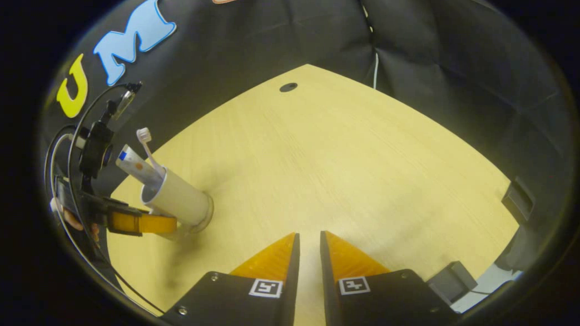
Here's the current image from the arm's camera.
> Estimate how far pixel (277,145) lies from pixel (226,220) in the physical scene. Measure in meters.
0.169
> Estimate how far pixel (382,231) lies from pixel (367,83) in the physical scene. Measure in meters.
0.697
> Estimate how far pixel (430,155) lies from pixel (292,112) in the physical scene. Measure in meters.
0.288
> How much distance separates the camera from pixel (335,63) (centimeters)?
56.1
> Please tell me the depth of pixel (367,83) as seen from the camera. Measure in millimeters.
644
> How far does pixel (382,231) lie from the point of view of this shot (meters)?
0.172
